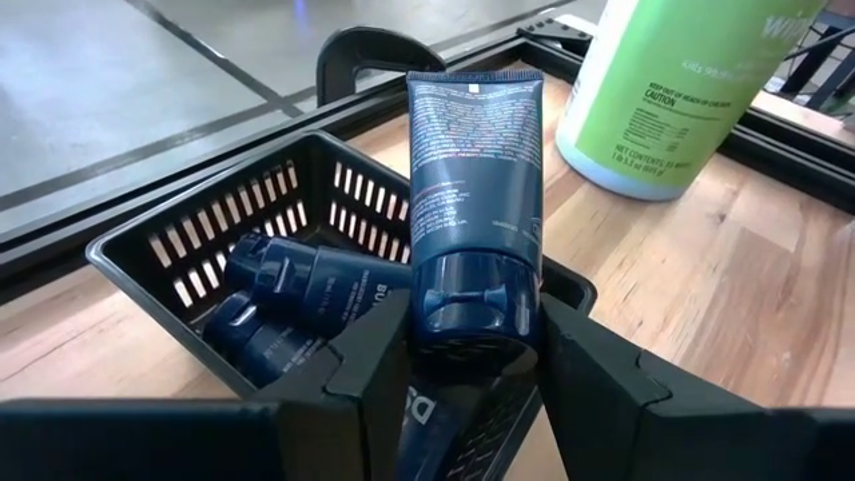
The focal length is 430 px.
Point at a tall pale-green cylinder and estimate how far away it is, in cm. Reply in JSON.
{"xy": [684, 58], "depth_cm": 23.5}
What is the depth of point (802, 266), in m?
0.276
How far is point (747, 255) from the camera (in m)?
0.277
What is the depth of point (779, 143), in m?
0.351
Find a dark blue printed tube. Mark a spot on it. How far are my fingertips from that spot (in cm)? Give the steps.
Where the fingertips would meet: pixel (470, 320), depth ≈ 11.0 cm
Dark blue printed tube: pixel (476, 115), depth ≈ 10.4 cm
Forward = object depth − fingertip depth = 10.4 − 11.0 = -0.6 cm
Right of the fingertips ≈ 0.1 cm
Down from the fingertips ≈ -5.0 cm
Distance = √(forward² + right² + down²) = √((-0.6)² + 0.1² + (-5.0)²) = 5.0 cm
